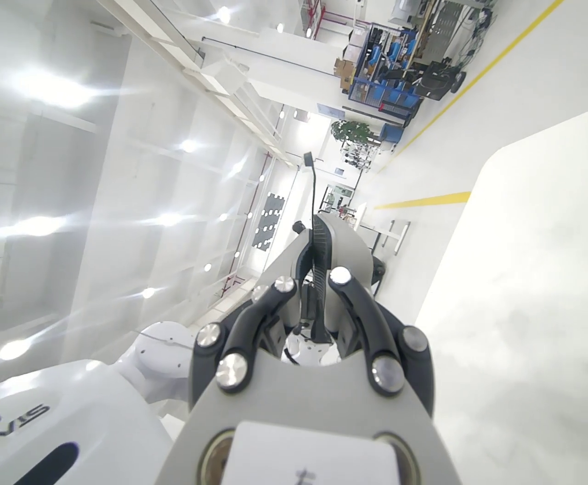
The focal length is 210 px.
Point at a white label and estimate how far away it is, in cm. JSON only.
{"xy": [313, 453], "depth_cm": 4.5}
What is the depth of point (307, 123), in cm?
701.0
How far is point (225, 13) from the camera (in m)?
4.190
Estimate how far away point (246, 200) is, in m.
7.437
